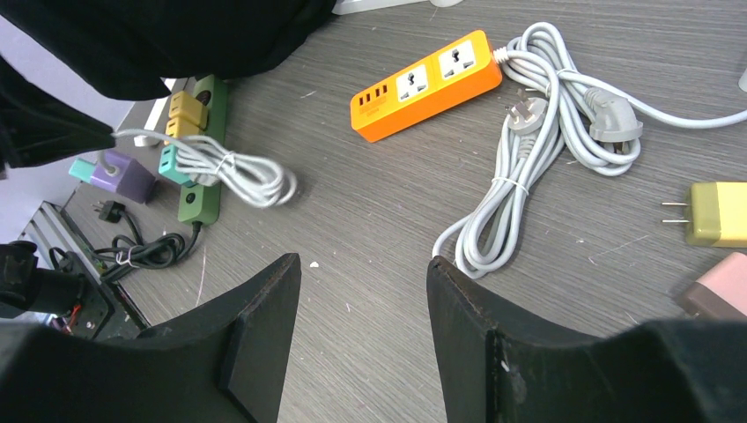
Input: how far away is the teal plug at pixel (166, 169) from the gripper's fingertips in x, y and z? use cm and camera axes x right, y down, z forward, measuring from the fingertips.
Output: (-24.8, -7.6, 32.2)
